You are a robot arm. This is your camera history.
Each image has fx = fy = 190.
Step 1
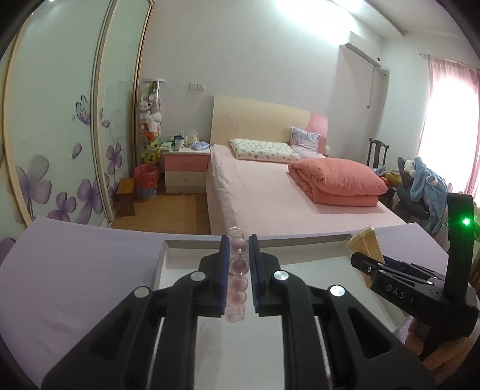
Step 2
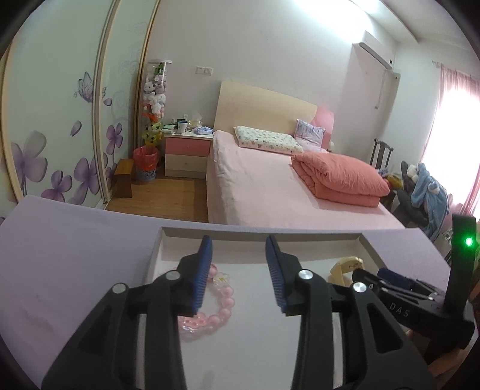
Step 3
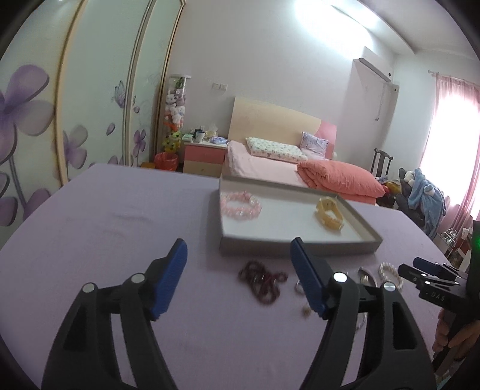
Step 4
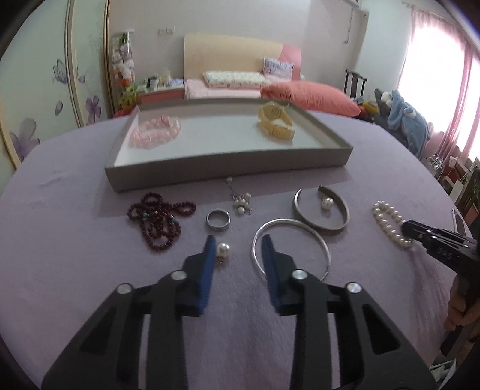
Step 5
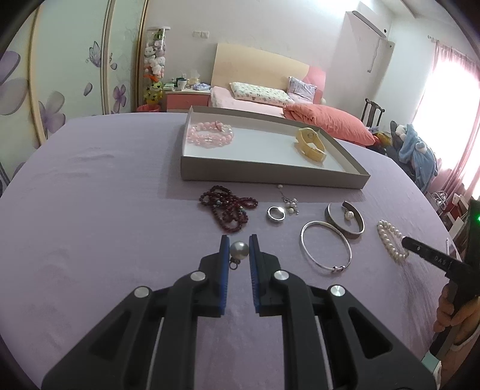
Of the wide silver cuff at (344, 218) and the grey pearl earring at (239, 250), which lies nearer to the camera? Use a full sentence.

Measured from the camera, the closer of the wide silver cuff at (344, 218) and the grey pearl earring at (239, 250) is the grey pearl earring.

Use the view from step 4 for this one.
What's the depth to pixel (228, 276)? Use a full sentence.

Pixel (228, 276) is at a depth of 13.0 centimetres.

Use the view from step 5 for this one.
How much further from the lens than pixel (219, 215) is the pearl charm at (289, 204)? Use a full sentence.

The distance from the camera to the pearl charm at (289, 204) exceeds that to pixel (219, 215) by 3.0 centimetres.

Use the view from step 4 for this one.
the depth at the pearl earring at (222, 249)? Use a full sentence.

The z-distance from the camera to the pearl earring at (222, 249) is 14.2 centimetres.

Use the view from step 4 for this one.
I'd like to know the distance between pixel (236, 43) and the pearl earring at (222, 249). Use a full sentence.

The 3D distance between pixel (236, 43) and the pearl earring at (222, 249) comes to 223.6 centimetres.

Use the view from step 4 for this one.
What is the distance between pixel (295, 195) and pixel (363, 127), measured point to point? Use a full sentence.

As the crow flies, pixel (295, 195) to pixel (363, 127) is 45.6 centimetres.

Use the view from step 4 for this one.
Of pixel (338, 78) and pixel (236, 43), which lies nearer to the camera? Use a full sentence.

Measured from the camera, the closer of pixel (338, 78) and pixel (236, 43) is pixel (236, 43).

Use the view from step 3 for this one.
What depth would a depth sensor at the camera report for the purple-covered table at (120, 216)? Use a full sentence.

Measured from the camera, the purple-covered table at (120, 216) is 25.5 centimetres away.

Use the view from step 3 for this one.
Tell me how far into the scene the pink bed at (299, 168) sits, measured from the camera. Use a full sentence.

The distance between the lens and the pink bed at (299, 168) is 164.4 centimetres.

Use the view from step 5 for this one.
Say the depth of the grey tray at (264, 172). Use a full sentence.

Measured from the camera, the grey tray at (264, 172) is 23.3 centimetres away.

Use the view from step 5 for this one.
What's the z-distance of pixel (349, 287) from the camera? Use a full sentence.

As far as I can tell, pixel (349, 287) is 15.3 centimetres from the camera.

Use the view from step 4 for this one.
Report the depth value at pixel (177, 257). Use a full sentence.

The camera is separated from pixel (177, 257) by 13.5 centimetres.

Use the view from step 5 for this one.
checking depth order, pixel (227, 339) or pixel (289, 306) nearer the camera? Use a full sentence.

In the depth comparison of pixel (227, 339) and pixel (289, 306), the closer one is pixel (289, 306).

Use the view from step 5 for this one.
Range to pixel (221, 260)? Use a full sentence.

Pixel (221, 260) sits 8.6 centimetres from the camera.

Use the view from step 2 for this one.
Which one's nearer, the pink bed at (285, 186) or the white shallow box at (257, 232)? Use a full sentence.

Looking at the pink bed at (285, 186) and the white shallow box at (257, 232), the camera sits closer to the white shallow box.

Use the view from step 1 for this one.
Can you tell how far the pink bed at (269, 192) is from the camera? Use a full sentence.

The range from the camera to the pink bed at (269, 192) is 118.5 centimetres.

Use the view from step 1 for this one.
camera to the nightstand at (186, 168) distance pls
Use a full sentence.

From where the picture was taken, the nightstand at (186, 168) is about 174.5 centimetres away.

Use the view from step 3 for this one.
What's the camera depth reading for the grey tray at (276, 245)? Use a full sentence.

The z-distance from the camera to the grey tray at (276, 245) is 24.1 centimetres.

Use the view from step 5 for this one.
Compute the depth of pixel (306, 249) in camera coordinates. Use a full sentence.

Relative to the camera, pixel (306, 249) sits at a depth of 18.4 centimetres.

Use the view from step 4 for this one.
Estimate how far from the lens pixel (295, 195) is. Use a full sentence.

In camera coordinates, pixel (295, 195) has a depth of 18.9 centimetres.

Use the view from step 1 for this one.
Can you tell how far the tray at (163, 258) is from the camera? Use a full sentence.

The tray at (163, 258) lies at roughly 21.7 centimetres from the camera.

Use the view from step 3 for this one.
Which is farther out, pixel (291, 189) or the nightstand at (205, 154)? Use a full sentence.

Of the pair pixel (291, 189) and the nightstand at (205, 154), the one farther out is the nightstand at (205, 154).

